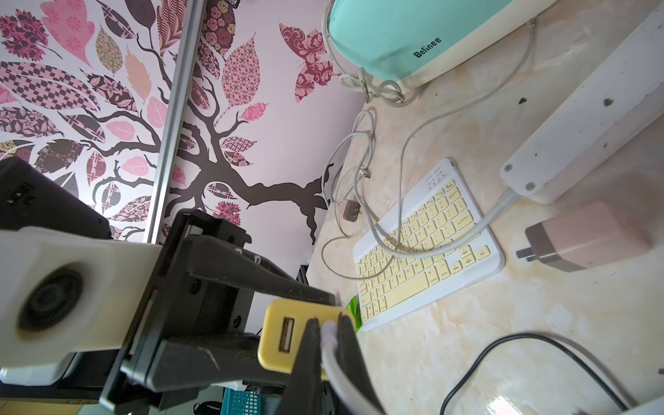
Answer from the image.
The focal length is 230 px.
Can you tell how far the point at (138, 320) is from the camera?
0.133 metres
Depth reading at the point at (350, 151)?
0.639 metres
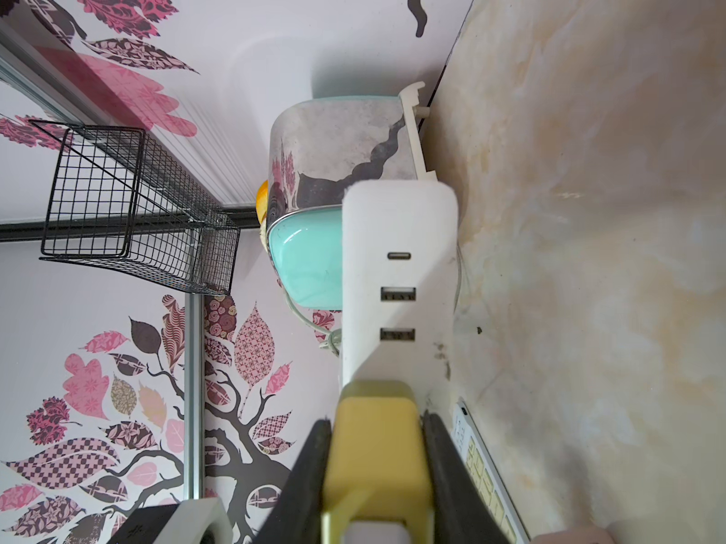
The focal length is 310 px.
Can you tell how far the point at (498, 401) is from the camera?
0.243 metres
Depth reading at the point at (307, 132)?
0.317 metres
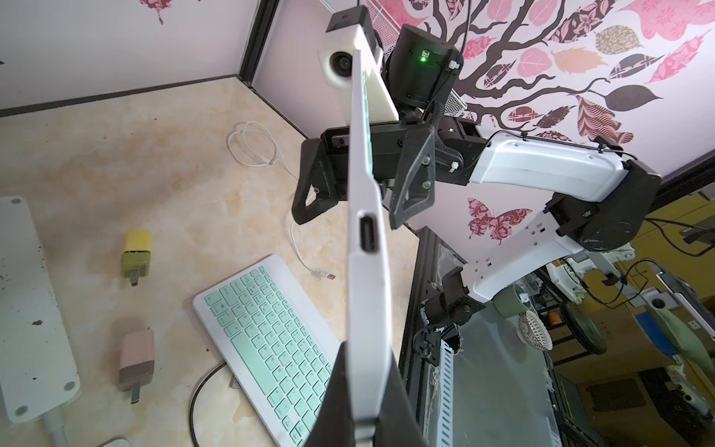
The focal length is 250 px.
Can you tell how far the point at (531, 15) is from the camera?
0.533 metres
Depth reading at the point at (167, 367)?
0.297 metres
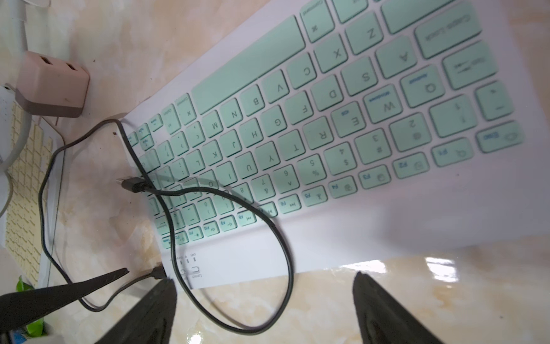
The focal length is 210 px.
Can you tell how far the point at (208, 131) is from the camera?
0.153 metres
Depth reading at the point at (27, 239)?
0.290 metres
